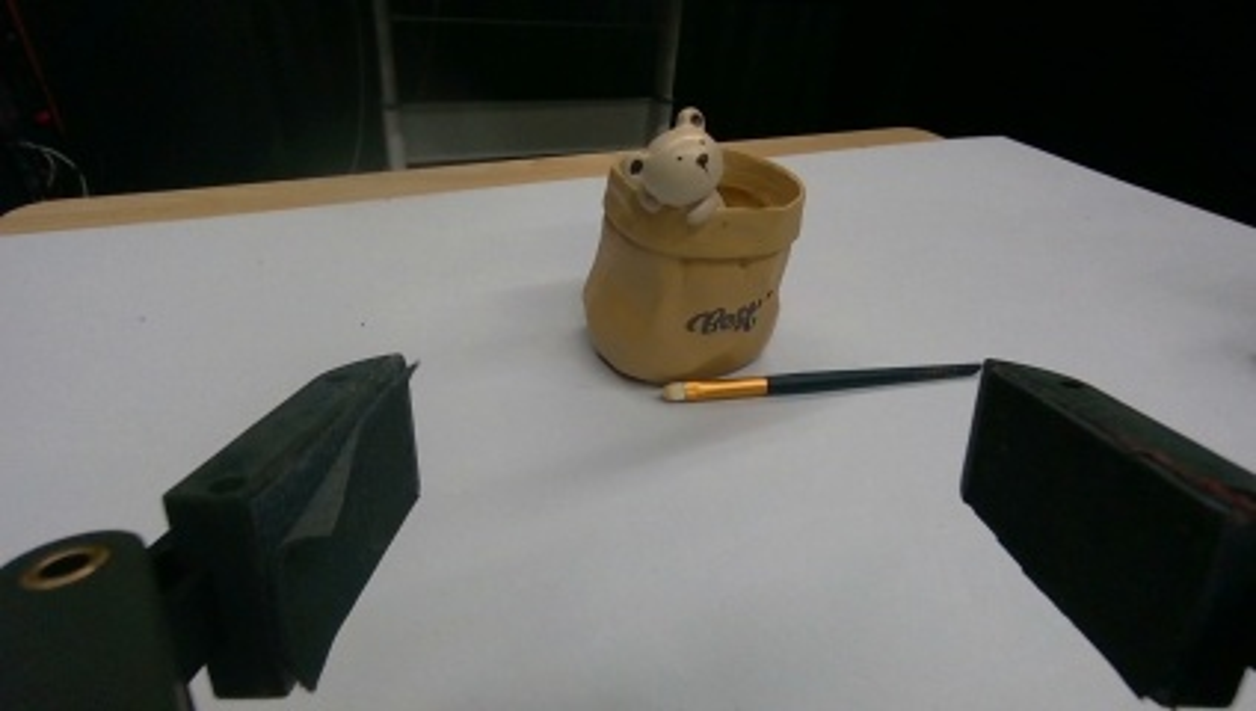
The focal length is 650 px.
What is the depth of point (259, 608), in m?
0.062
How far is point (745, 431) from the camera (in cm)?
24.8
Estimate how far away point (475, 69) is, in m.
1.610
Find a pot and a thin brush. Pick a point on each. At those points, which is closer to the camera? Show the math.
Pot: at (688, 274), depth ≈ 23.5 cm
Thin brush: at (822, 383), depth ≈ 27.2 cm
Comparison: 23.5 < 27.2
Closer: pot
